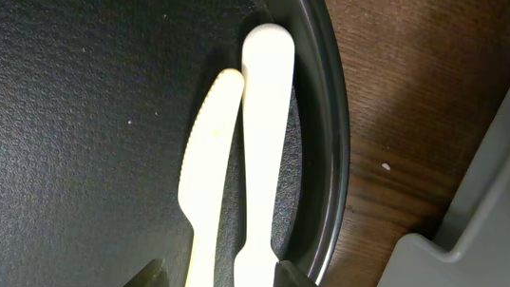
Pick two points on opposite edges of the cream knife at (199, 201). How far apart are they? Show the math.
True span: about 2.2 cm
Edge pixels: (177, 198), (221, 204)
Span in pixels = sqrt((221 - 177)^2 + (204 - 198)^2) = 44 px
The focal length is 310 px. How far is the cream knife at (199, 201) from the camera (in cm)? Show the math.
Distance from the camera = focal length * true span / span in pixels = 310 * 2.2 / 44 = 15.5 cm
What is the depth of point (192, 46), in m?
0.136
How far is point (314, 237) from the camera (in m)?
0.153
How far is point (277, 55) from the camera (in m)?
0.127
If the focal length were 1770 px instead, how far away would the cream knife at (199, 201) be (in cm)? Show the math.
Distance from the camera = focal length * true span / span in pixels = 1770 * 2.2 / 44 = 88.5 cm
